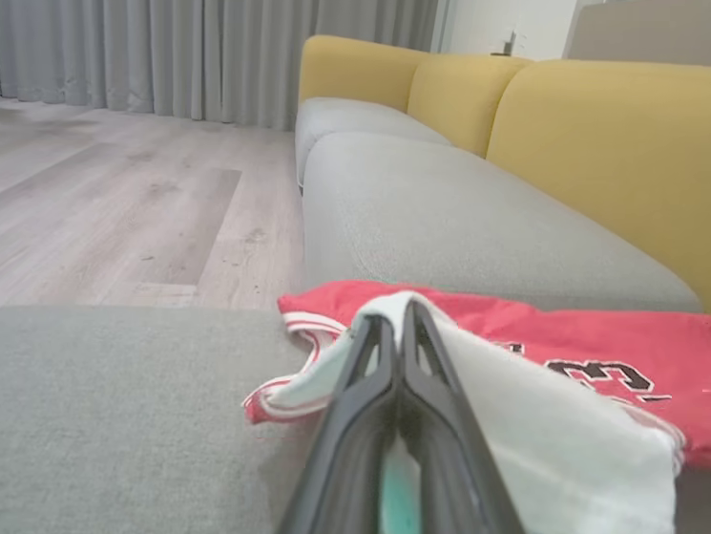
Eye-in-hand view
1. Which sits in front relative to the camera, the point at (x=256, y=320) or the point at (x=31, y=118)? Return JSON.
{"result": "point at (x=256, y=320)"}
2. The point at (x=204, y=394) is less than 600mm from camera, true? Return JSON.
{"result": true}
3. Estimate the camera's range to the point at (x=453, y=168). Give it in millimeters. No need to be exact. Return JSON.
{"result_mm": 1120}
4. Find the real distance, not the image one, between the point at (x=372, y=259) and the point at (x=270, y=359). Give it in millimeters. No need to be exact. Return JSON.
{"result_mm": 311}
5. How far back from the lens is the point at (x=372, y=259)? Give it in millimeters. No need to be exact. Return JSON.
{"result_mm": 616}
